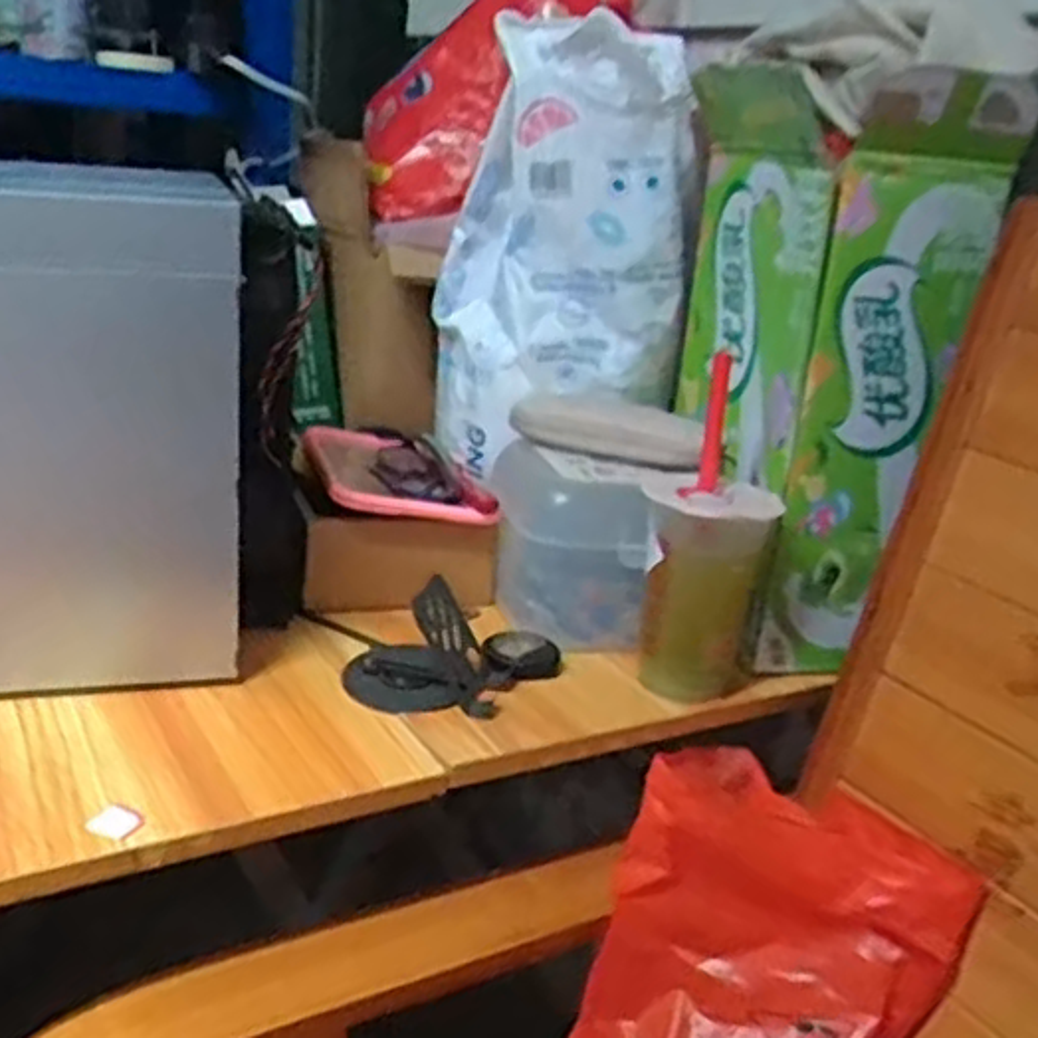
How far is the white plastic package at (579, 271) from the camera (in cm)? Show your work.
Opposite edges: (528, 18), (483, 479)
Physical size ≈ 37.0 cm
Apparent size = √((528 - 483)² + (479 - 18)²) = 463 px
Focal length ≈ 1140 px
Distance from the camera = focal length · physical size / apparent size = 1140 · 37.0 / 463 = 91.1 cm
